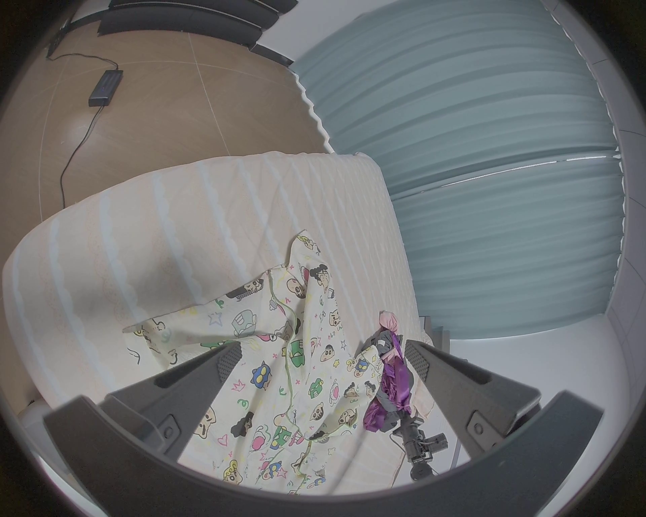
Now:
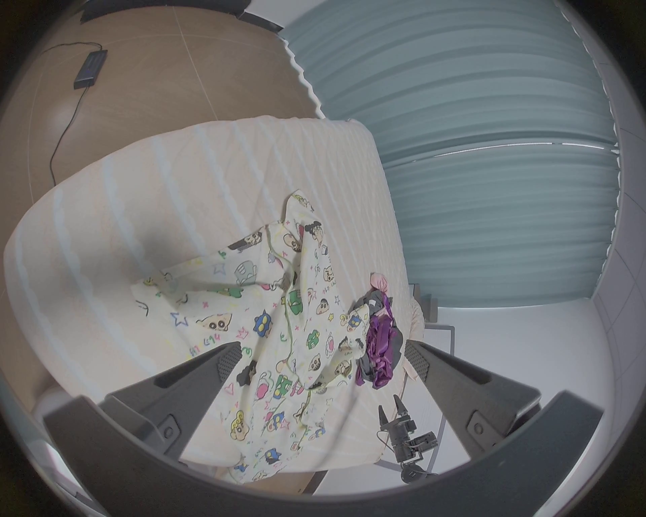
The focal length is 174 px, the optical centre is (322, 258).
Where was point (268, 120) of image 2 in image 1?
[275, 156]
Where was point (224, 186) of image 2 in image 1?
[225, 229]
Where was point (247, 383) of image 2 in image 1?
[242, 434]
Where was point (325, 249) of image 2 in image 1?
[331, 292]
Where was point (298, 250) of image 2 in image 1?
[302, 296]
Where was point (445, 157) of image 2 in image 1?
[453, 187]
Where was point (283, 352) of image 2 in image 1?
[282, 407]
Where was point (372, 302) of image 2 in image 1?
[381, 342]
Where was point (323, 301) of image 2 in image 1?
[328, 347]
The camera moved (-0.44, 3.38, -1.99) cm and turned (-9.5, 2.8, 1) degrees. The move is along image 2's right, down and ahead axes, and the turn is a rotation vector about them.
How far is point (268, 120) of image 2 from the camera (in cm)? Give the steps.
Match in image 1: (275, 156)
Lens distortion: too large to triangulate
Depth by eye ≈ 33.1 cm
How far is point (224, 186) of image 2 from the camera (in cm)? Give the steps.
Match in image 1: (225, 229)
Lens distortion: too large to triangulate
Depth by eye ≈ 24.2 cm
